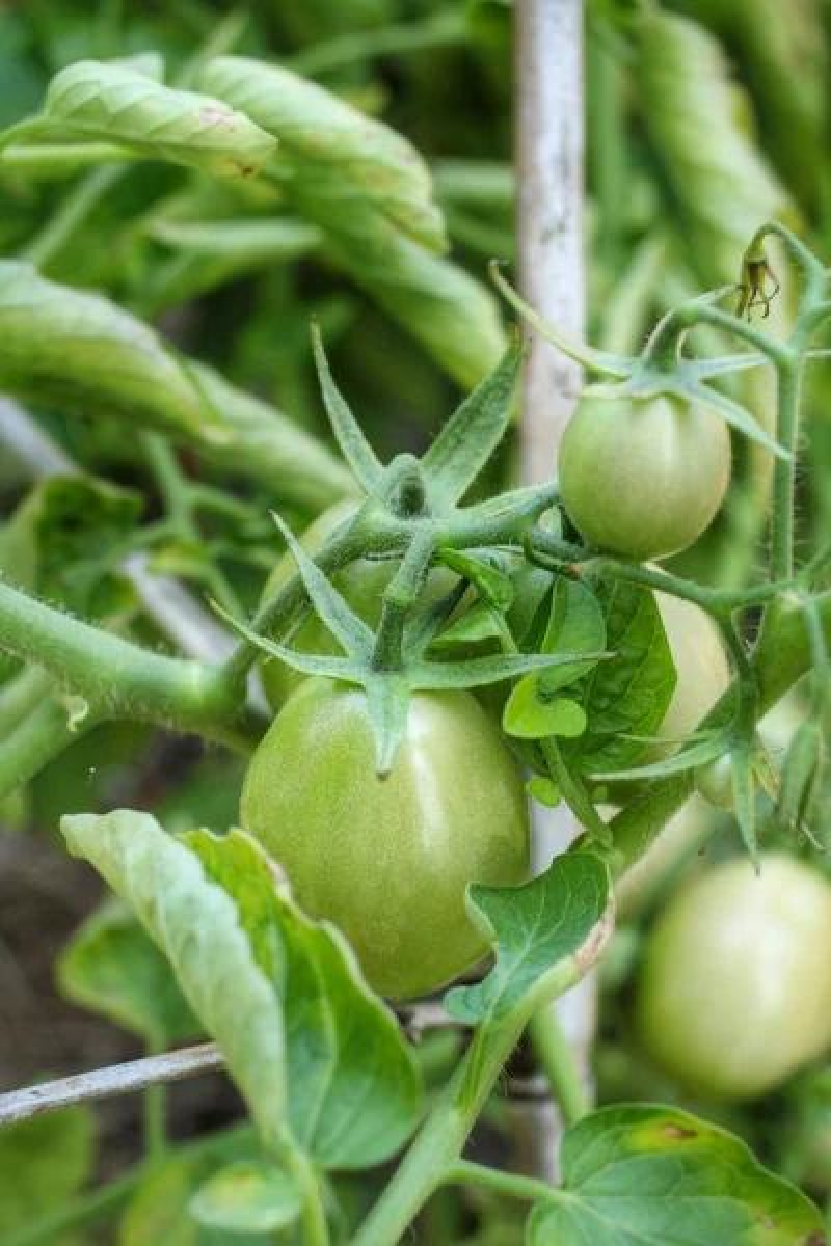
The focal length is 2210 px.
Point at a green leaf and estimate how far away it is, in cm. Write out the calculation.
Position in the image: (318, 1018)
Opposite edges: (231, 831), (385, 1155)
Span in the image = √((385 − 231)² + (1155 − 831)²) = 359 px
Actual span ≈ 5.3 cm
Distance = focal length × actual span / span in the image = 2210 × 5.3 / 359 = 32.6 cm
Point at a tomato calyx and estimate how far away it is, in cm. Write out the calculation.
Position in the image: (393, 644)
Opposite edges: (215, 607), (605, 657)
Span in the image = √((605 − 215)² + (657 − 607)²) = 393 px
Actual span ≈ 6.2 cm
Distance = focal length × actual span / span in the image = 2210 × 6.2 / 393 = 34.9 cm
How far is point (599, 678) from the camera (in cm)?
35.9
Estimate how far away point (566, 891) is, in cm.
35.6
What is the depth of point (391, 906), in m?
0.351
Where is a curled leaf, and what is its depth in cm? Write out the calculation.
Position in the image: (154, 119)
Opposite edges: (48, 88), (273, 154)
Span in the image = √((273 − 48)² + (154 − 88)²) = 234 px
Actual span ≈ 4.4 cm
Distance = focal length × actual span / span in the image = 2210 × 4.4 / 234 = 41.6 cm
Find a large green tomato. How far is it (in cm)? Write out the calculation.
Position in the image: (391, 827)
Opposite edges: (304, 686), (474, 960)
Span in the image = √((474 − 304)² + (960 − 686)²) = 322 px
Actual span ≈ 5.2 cm
Distance = focal length × actual span / span in the image = 2210 × 5.2 / 322 = 35.7 cm
